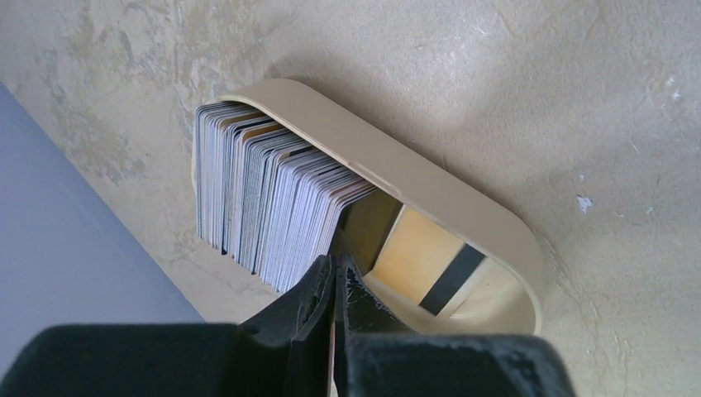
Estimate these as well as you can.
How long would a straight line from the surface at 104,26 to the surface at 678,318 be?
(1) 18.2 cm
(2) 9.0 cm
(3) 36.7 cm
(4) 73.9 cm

3

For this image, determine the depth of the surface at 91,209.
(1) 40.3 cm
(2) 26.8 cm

1

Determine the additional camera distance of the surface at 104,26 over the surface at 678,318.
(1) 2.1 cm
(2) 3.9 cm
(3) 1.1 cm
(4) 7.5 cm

4

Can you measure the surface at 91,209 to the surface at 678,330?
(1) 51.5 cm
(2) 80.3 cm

1

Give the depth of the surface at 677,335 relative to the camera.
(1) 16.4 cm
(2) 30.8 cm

1

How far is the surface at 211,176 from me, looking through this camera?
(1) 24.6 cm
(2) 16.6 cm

2

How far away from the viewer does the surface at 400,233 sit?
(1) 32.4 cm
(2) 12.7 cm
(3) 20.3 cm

3

